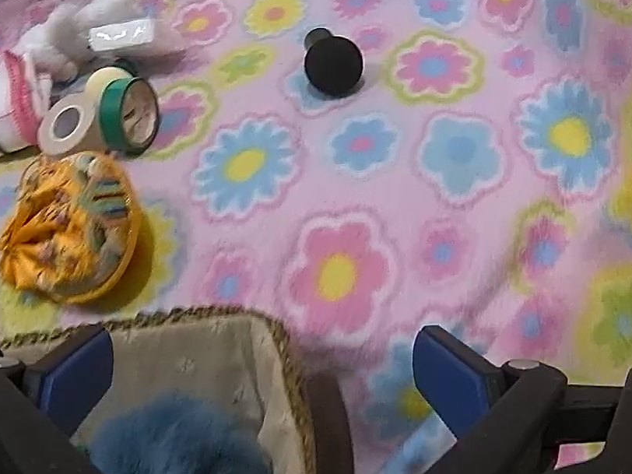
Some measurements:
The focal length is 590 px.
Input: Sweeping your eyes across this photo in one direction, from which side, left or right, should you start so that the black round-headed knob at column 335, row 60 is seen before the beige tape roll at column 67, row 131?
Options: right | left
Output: right
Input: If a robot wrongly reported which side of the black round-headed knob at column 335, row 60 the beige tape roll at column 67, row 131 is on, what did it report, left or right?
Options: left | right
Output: right
